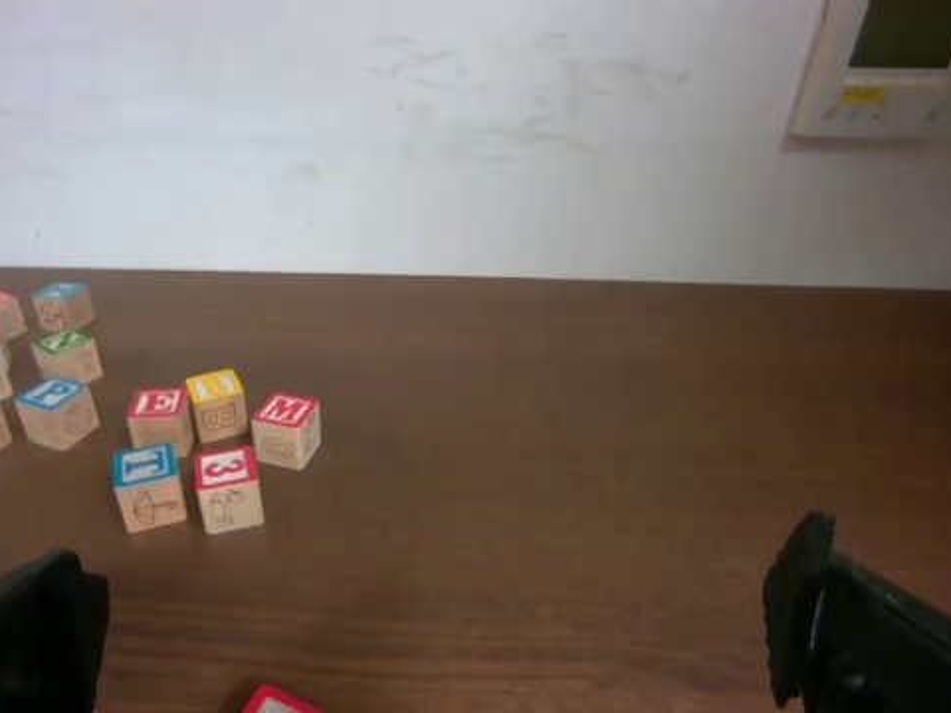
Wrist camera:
1. Jaw opening for the wooden block at (x=286, y=418), in centimetres? No need to be exact. Digits only.
4
